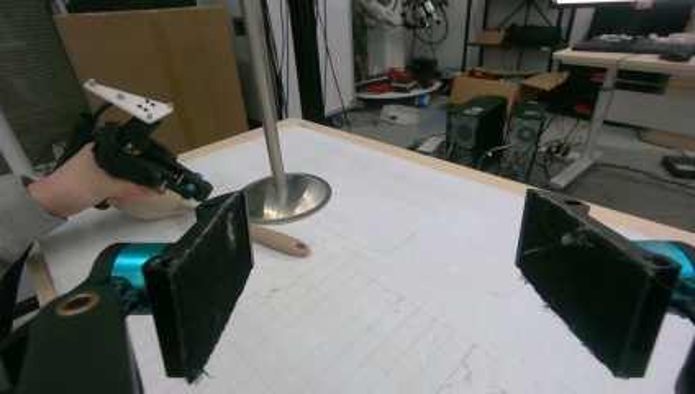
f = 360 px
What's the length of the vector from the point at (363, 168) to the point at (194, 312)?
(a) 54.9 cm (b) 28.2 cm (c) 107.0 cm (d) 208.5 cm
(a) 54.9 cm
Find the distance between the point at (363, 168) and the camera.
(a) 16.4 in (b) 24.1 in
(b) 24.1 in
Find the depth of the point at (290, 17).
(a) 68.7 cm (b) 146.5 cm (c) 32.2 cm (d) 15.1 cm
(b) 146.5 cm
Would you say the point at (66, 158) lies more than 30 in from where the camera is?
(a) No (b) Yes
(a) No
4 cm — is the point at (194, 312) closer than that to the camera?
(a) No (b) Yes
(a) No
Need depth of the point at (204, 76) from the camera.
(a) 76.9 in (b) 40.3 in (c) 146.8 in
(a) 76.9 in
